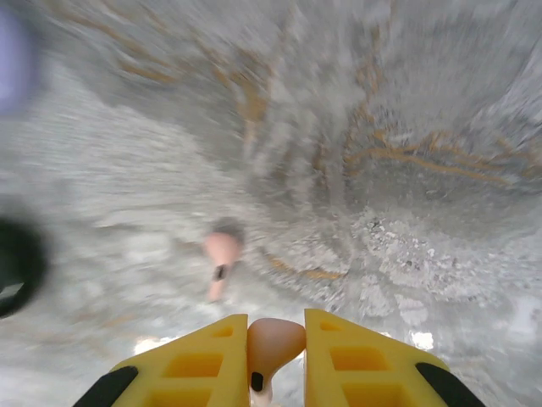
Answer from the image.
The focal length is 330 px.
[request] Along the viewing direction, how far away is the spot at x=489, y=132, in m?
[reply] ~0.132 m.
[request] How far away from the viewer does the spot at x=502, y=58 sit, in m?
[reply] ~0.128 m.
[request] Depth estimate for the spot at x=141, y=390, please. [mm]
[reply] ~57 mm.
